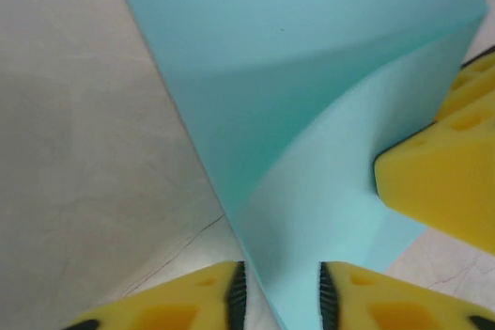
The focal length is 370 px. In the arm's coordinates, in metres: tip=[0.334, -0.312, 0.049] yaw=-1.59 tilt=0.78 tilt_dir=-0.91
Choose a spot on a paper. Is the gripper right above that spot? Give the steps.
Paper: at (308, 36)
Spot straight below the gripper: (225, 253)
Offset right in the image ≈ 0.033 m
Offset up in the image ≈ 0.073 m
Image right, in the arm's axes = (cos(yaw), sin(yaw)) = (cos(-1.59), sin(-1.59)) = (-0.019, -1.000)
Image up, in the arm's axes = (-sin(yaw), cos(yaw)) = (1.000, -0.019)
Move = offset right * image right + offset up * image up = 0.033 * (-0.019, -1.000) + 0.073 * (1.000, -0.019) = (0.072, -0.034) m
Target = tip + move = (0.334, -0.312) + (0.072, -0.034) = (0.406, -0.346) m
Distance to move = sqrt(0.072^2 + (-0.034)^2) = 0.080 m
Lined up (within 0.02 m)? 0.080 >= 0.02, so no
